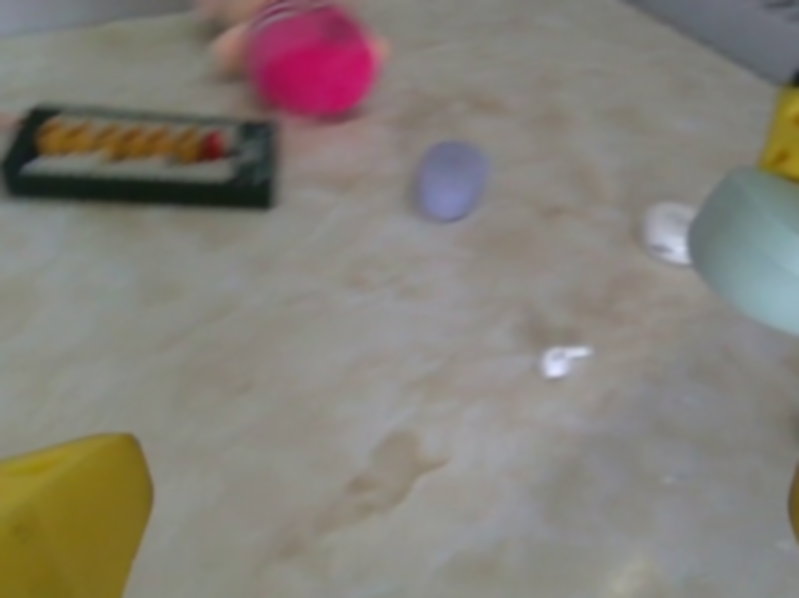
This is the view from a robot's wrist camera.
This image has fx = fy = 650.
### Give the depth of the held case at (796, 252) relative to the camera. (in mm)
137mm

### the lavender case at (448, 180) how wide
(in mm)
45mm

